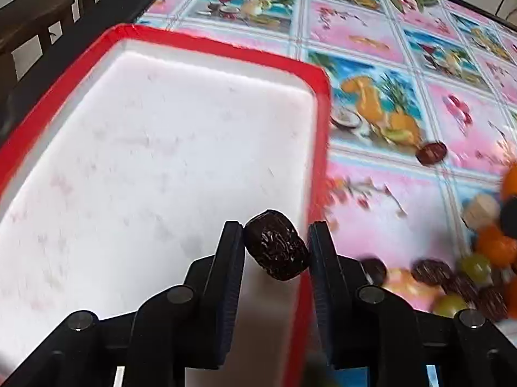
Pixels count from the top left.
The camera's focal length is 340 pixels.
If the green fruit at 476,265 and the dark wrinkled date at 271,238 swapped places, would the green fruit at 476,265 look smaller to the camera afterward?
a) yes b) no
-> b
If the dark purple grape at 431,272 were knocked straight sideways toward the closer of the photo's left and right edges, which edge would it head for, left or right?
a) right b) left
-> a
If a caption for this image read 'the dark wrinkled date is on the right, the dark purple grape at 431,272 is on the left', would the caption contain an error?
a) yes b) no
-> a
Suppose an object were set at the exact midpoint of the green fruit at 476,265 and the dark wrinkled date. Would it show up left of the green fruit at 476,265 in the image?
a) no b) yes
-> b
